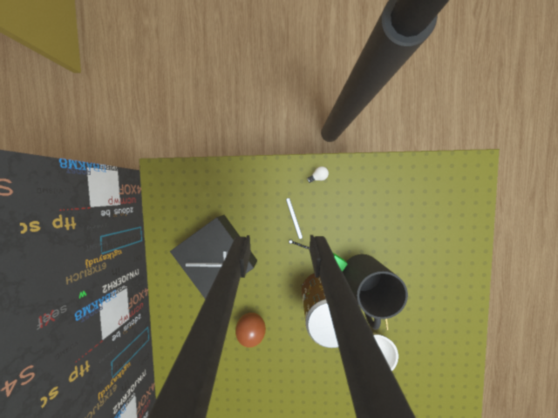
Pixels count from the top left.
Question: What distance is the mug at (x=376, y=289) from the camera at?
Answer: 0.388 metres.

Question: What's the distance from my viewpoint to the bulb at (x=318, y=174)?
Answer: 0.367 metres.

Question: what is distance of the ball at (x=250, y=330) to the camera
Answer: 0.366 metres.

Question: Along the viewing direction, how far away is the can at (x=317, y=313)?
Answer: 0.297 metres.

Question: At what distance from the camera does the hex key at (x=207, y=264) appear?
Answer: 0.362 metres.

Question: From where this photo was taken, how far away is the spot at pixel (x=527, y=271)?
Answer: 1.021 metres.

